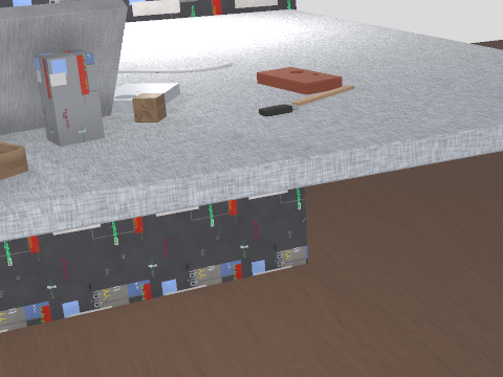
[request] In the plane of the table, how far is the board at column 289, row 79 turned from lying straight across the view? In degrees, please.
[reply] approx. 57 deg
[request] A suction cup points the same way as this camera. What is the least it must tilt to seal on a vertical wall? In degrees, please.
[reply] approx. 19 deg
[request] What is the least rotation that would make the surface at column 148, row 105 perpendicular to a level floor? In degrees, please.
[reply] approx. 0 deg
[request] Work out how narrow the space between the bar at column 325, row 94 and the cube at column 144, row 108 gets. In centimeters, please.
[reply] approx. 15.4 cm
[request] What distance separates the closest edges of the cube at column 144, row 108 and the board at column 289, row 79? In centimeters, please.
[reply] approx. 19.1 cm
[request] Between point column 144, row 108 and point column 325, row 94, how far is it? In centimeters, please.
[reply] approx. 23.3 cm
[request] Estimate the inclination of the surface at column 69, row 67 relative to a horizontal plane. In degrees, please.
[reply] approx. 90 deg
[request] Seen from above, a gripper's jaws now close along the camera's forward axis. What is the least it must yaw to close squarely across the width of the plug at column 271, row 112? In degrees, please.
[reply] approx. 29 deg
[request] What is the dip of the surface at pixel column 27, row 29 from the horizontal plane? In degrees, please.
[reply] approx. 57 deg
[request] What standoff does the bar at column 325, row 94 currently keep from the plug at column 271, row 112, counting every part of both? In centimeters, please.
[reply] approx. 1.6 cm
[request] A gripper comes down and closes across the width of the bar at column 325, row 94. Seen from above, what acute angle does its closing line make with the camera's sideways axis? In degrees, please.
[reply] approx. 43 deg
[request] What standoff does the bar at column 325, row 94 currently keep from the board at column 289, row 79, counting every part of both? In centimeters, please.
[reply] approx. 0.7 cm
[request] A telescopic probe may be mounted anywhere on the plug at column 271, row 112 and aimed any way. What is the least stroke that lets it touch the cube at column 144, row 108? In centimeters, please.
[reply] approx. 11.2 cm
